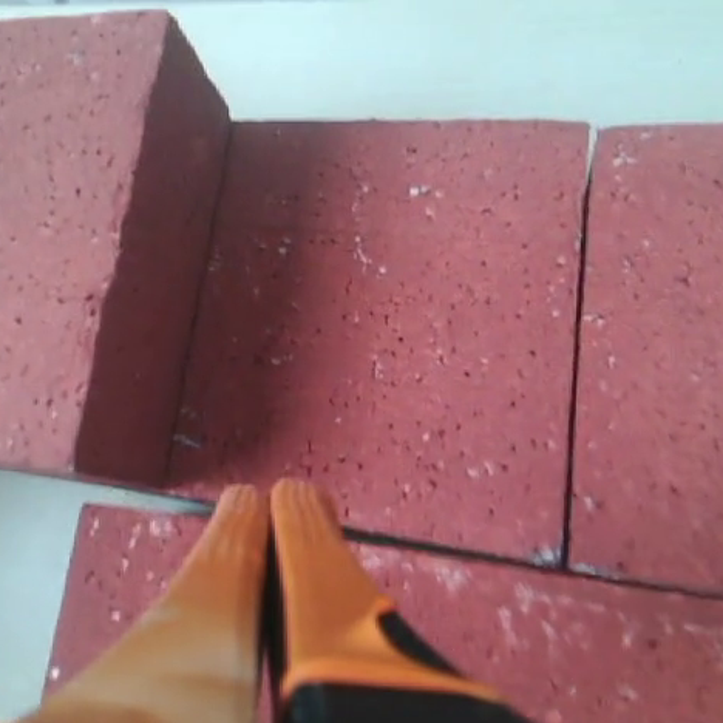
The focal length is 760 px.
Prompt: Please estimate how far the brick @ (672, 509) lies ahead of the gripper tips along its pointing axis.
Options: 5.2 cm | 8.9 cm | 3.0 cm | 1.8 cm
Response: 5.2 cm

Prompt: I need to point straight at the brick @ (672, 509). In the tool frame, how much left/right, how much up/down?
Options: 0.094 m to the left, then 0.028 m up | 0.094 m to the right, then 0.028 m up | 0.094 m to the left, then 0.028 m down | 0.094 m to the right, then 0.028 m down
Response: 0.094 m to the right, then 0.028 m down

